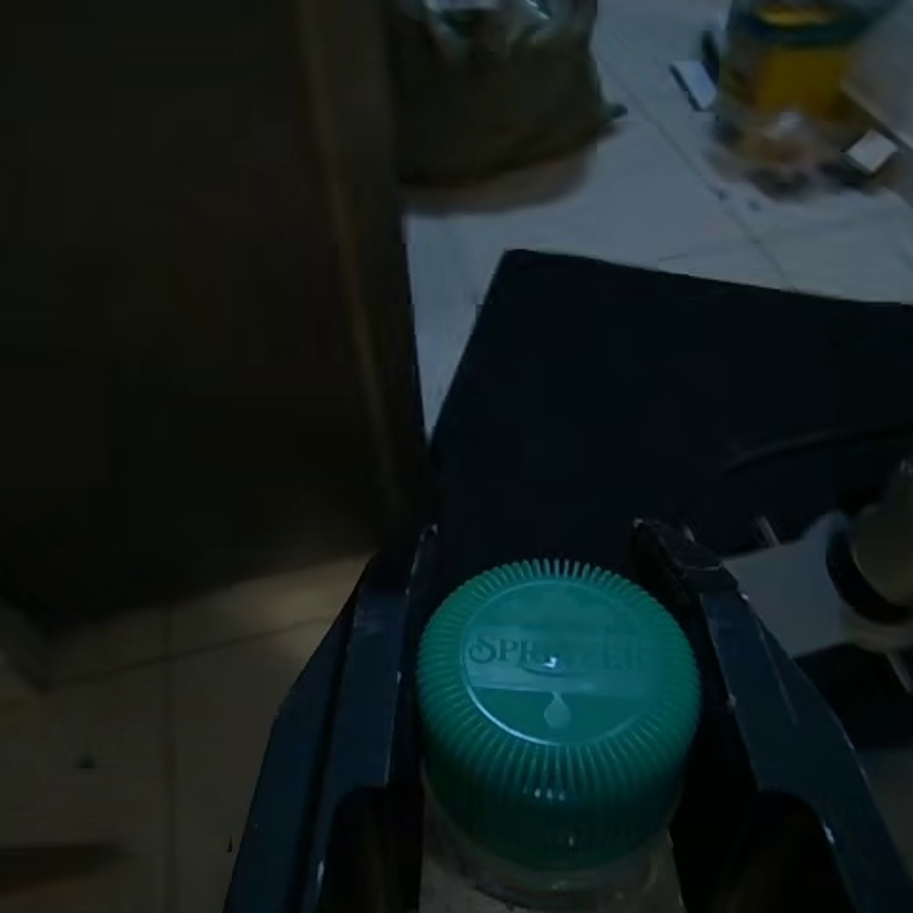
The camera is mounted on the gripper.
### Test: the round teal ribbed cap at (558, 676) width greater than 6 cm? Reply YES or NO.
NO

